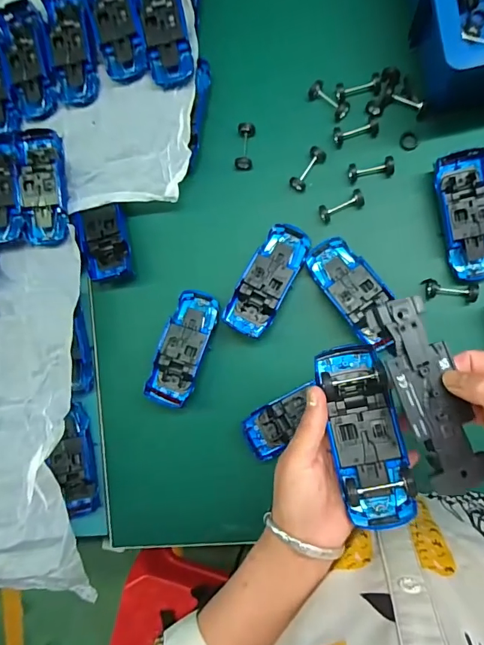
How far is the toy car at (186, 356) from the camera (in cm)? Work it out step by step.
Endpoints: (202, 293), (162, 404)
Real size ~ 13.5 cm
Size in pixels = sqrt((202 - 162)**2 + (404 - 293)**2) = 118 px
Focal length ~ 430 px
Depth = focal length * real size / size in pixels = 430 * 13.5 / 118 = 49.2 cm
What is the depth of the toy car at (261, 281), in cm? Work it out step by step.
Endpoints: (295, 227), (239, 333)
Real size ~ 13.3 cm
Size in pixels = sqrt((295 - 239)**2 + (333 - 227)**2) = 120 px
Depth = focal length * real size / size in pixels = 430 * 13.3 / 120 = 47.7 cm
